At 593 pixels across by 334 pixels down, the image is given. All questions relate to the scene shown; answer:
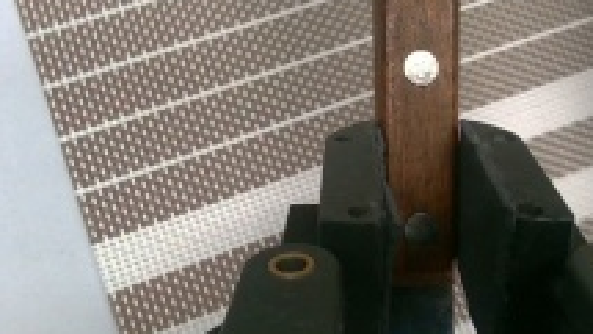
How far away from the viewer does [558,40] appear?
14.4 cm

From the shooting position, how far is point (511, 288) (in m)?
0.07

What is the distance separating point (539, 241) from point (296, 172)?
0.07 m

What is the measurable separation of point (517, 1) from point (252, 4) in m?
0.07

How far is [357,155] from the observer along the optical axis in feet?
0.30

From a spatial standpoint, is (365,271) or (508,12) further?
(508,12)

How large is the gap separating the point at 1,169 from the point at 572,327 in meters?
0.12

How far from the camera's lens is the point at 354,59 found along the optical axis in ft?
0.47

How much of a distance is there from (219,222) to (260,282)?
7.0 cm

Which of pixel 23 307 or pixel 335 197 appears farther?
pixel 23 307

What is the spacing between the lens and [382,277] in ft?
0.24

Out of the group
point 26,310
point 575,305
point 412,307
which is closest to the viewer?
point 575,305

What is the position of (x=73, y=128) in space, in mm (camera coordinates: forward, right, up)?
(142, -50, 9)

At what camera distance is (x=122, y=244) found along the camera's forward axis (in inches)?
5.42

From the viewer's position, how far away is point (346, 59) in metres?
0.14

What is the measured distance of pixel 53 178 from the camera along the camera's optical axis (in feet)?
0.46

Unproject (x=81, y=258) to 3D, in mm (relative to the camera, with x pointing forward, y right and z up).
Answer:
(137, -47, -20)

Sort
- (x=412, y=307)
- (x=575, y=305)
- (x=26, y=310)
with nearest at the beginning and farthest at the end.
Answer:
(x=575, y=305) → (x=412, y=307) → (x=26, y=310)

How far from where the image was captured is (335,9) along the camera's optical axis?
0.477 feet

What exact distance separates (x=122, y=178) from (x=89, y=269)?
0.069 ft

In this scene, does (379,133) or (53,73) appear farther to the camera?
(53,73)

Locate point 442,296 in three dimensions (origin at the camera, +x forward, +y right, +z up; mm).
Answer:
(96, 24, -21)

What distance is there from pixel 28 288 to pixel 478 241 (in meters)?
0.10
